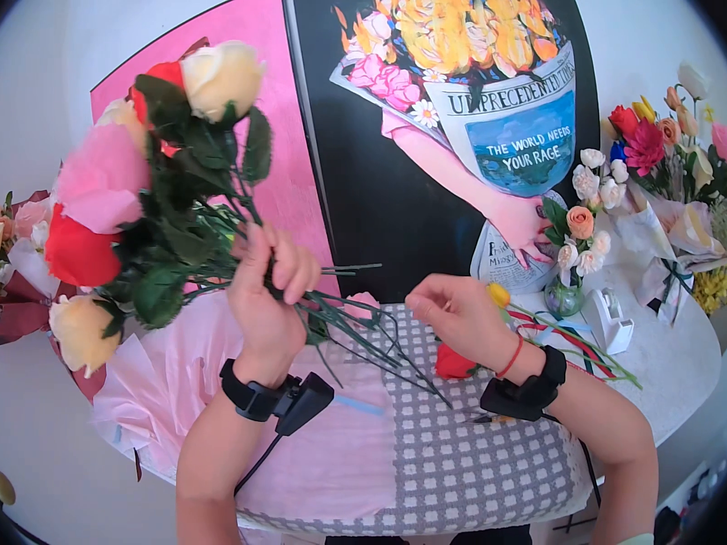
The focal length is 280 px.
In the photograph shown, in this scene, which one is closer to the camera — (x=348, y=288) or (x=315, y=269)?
(x=315, y=269)

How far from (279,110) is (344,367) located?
375mm

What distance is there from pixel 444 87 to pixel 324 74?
6.32 inches

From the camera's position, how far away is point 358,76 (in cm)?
30.3

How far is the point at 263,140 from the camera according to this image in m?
0.16

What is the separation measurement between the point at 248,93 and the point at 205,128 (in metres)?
0.04

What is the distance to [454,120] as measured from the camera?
12.63 inches

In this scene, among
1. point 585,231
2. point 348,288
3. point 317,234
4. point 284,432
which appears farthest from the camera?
point 348,288

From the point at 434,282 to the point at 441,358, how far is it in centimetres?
11.4

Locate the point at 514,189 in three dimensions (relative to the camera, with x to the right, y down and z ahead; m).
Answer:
(0.223, -0.121, 0.356)

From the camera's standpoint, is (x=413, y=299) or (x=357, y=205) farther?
(x=357, y=205)

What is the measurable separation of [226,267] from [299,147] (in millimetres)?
250

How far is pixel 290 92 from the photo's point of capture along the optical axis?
0.32 metres

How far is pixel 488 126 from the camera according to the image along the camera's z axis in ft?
1.04

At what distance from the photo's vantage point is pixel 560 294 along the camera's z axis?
1.236 ft

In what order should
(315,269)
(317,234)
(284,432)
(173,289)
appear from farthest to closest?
1. (317,234)
2. (284,432)
3. (315,269)
4. (173,289)

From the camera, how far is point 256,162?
0.16m

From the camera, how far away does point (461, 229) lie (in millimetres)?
400

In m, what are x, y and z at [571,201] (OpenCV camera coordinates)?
(0.322, -0.106, 0.333)

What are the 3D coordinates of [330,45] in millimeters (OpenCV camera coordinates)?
(-42, -304, 282)

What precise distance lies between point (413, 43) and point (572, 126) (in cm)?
26.7

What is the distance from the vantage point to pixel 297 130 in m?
0.35

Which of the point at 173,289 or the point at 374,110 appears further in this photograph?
the point at 374,110
